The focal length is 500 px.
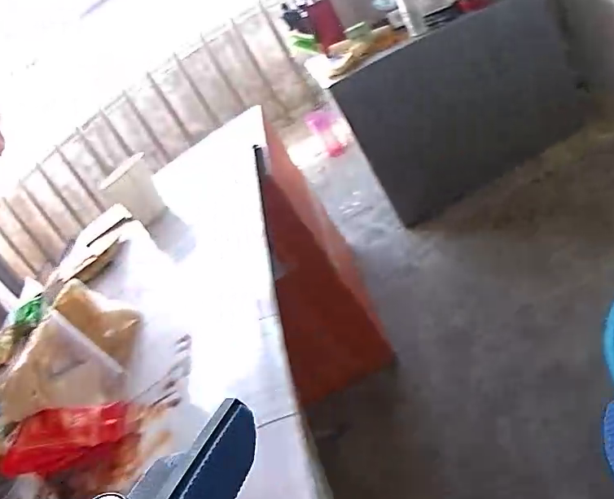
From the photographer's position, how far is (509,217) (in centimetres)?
101.3

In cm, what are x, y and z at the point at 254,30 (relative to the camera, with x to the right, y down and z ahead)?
(-28.4, -99.7, 215.6)

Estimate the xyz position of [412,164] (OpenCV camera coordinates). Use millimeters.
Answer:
(234, -195, 1108)

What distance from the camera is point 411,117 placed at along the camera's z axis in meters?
1.050

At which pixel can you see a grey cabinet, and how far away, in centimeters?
[460, 98], 103.5 centimeters

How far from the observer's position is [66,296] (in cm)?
41.2

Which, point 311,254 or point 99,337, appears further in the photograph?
point 311,254

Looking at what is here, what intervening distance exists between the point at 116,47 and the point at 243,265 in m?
2.100

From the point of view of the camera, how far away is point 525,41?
3.204ft

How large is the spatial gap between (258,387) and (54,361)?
0.181 metres

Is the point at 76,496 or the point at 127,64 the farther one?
the point at 127,64

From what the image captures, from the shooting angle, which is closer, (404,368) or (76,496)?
(76,496)

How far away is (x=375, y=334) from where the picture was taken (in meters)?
0.864

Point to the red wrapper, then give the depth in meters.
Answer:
[61,439], 0.320 meters

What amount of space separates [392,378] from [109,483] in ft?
2.084

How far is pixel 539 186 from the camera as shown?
1.038 m

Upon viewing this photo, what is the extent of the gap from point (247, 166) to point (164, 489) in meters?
0.581

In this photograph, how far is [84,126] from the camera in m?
2.262

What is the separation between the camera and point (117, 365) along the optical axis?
0.421m
